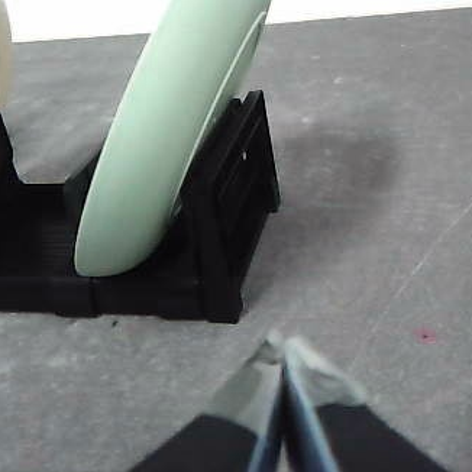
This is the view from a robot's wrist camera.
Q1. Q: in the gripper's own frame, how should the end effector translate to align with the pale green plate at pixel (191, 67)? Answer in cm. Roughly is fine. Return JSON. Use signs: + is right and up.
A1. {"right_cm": -3, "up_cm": 4}

